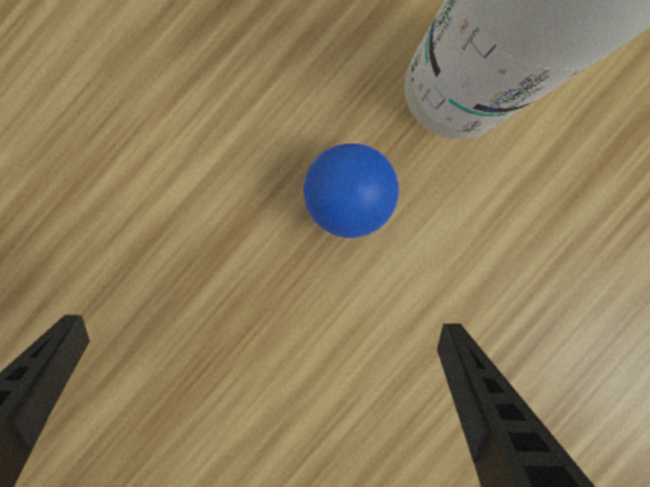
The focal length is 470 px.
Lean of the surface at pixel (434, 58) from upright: 0 deg
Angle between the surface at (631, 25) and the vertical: 22 deg
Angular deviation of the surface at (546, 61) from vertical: 0 deg
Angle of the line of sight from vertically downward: 2 deg
